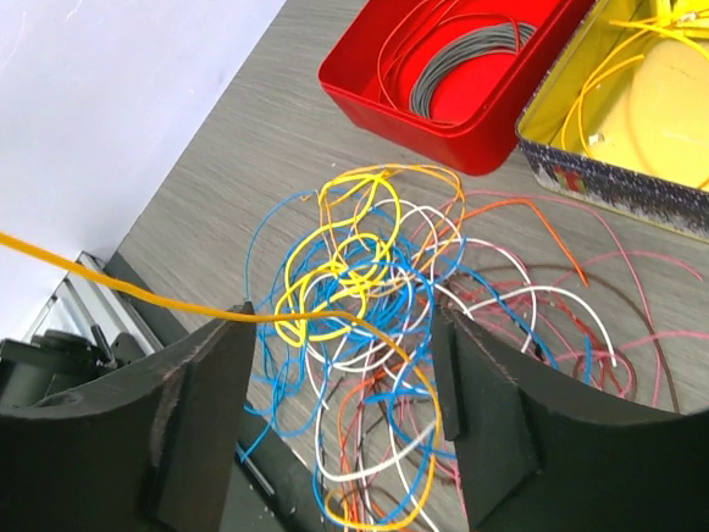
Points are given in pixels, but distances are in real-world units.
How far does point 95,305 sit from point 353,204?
1.241 feet

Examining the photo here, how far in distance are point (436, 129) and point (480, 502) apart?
269 millimetres

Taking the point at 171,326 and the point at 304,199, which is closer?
the point at 304,199

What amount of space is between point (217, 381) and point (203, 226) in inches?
17.79

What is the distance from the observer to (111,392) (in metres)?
0.08

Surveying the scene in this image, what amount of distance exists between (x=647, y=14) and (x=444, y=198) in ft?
0.61

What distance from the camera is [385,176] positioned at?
41.1cm

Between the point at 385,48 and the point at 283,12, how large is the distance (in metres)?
0.25

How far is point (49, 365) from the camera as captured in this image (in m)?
0.36

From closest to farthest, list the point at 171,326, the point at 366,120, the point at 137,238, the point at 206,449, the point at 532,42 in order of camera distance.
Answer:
the point at 206,449 < the point at 532,42 < the point at 366,120 < the point at 171,326 < the point at 137,238

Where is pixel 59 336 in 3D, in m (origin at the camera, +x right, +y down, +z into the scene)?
(-0.236, 0.056, 0.377)

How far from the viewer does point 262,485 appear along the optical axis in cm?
37.0

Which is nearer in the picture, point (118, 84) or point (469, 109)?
point (469, 109)

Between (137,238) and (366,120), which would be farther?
(137,238)

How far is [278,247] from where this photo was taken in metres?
0.45

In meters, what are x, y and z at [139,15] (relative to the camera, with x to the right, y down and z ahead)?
(-0.271, -0.317, 0.595)

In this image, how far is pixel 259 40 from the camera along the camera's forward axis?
0.64 metres

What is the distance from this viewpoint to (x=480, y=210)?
0.35 m

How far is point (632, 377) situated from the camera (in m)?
0.26

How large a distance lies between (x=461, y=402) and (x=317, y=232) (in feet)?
0.98

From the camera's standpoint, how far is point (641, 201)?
0.872 feet

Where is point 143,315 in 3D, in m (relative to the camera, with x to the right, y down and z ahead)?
(-0.239, 0.056, 0.538)

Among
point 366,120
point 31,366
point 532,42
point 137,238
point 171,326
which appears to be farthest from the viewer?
point 137,238
